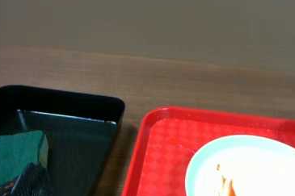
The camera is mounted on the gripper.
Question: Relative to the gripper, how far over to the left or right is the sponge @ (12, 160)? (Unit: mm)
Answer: left: 177

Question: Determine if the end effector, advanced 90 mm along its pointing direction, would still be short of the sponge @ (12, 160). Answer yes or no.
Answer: Yes

